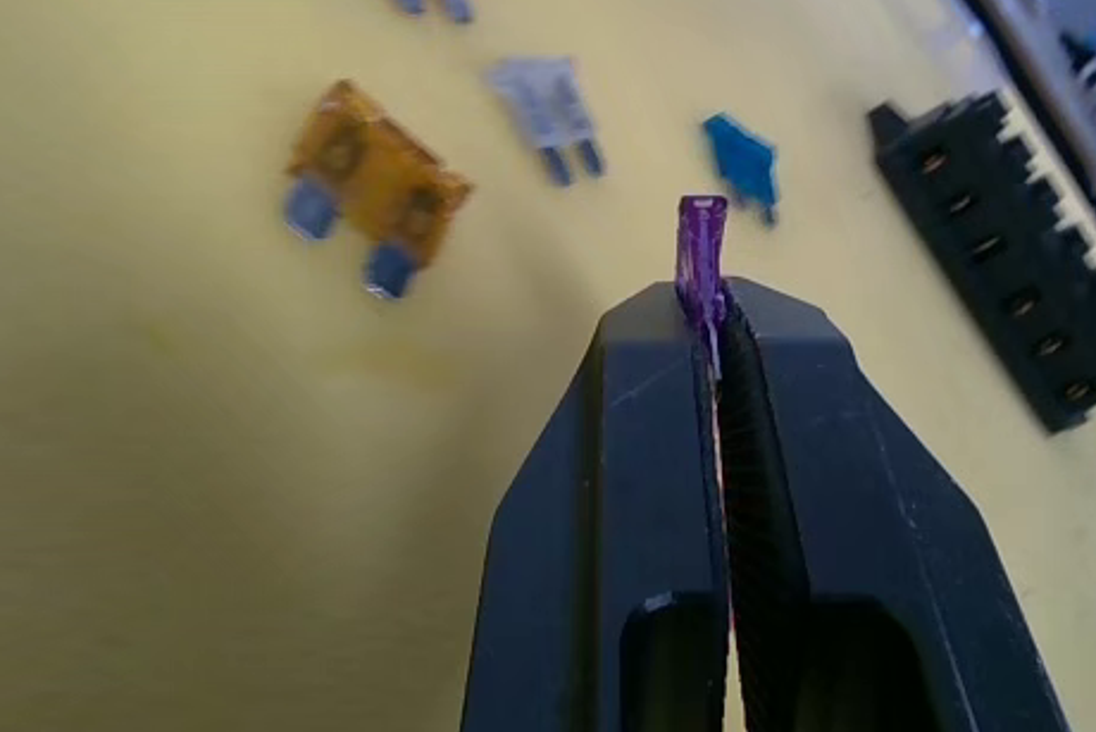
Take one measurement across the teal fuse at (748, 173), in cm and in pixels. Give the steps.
Physical size ≈ 2.3 cm
Endpoints: (732, 120), (763, 220)
Size in the image = √((763 − 732)² + (220 − 120)²) = 105 px
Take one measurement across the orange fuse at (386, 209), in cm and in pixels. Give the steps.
Physical size ≈ 2.1 cm
Endpoints: (300, 137), (437, 252)
Size in the image = √((437 − 300)² + (252 − 137)²) = 179 px
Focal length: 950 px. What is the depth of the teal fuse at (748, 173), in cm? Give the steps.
Depth = focal length × physical size / size in the image = 950 × 2.3 / 105 = 20.8 cm
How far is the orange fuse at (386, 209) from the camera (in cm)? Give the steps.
Depth = focal length × physical size / size in the image = 950 × 2.1 / 179 = 11.1 cm
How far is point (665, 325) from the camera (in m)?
0.087
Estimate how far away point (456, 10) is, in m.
0.152
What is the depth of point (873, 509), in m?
0.064
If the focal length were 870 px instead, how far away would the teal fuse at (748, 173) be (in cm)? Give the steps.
Depth = focal length × physical size / size in the image = 870 × 2.3 / 105 = 19.1 cm
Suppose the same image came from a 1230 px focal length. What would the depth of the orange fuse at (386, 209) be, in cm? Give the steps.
Depth = focal length × physical size / size in the image = 1230 × 2.1 / 179 = 14.4 cm
